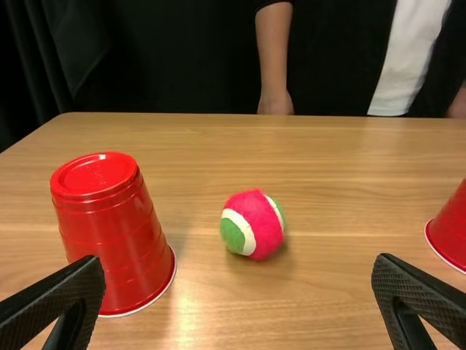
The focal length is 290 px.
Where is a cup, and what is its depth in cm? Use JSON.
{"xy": [103, 203], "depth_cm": 19.4}
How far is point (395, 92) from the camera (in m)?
0.607
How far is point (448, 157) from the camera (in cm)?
46.1
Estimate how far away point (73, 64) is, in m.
0.613
